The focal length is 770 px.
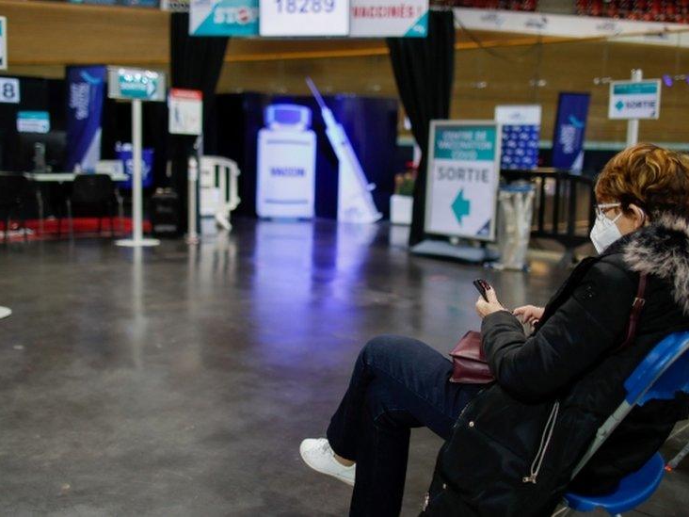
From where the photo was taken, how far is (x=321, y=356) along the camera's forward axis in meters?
4.26

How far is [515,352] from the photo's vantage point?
167 centimetres

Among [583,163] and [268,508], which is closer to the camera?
[268,508]

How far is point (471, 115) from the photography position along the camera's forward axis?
1196cm

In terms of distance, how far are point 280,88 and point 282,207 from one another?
221cm

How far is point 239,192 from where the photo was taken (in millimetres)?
12459

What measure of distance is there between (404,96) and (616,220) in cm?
716

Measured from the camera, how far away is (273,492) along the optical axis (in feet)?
8.48

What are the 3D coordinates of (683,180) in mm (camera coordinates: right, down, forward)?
(769, -177, 1721)

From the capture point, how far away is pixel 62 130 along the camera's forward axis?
37.3 ft

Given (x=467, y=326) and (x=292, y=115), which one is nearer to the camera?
(x=467, y=326)

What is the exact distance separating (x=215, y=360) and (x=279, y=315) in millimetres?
1119

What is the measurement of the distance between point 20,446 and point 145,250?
553cm

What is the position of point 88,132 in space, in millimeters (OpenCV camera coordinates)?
(-3620, -1788, 11005)

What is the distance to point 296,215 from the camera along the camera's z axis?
12.0 m

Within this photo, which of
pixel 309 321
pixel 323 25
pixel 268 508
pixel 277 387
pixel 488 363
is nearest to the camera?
pixel 488 363

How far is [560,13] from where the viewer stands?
40.3 feet

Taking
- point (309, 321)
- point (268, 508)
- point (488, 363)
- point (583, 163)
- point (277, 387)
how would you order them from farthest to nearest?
1. point (583, 163)
2. point (309, 321)
3. point (277, 387)
4. point (268, 508)
5. point (488, 363)

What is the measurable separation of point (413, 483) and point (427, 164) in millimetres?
6105

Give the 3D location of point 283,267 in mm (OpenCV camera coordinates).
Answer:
(-575, 89, 7308)

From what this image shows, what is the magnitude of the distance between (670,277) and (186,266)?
6163 mm

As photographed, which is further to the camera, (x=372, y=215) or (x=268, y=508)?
(x=372, y=215)

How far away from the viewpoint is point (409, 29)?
789 centimetres
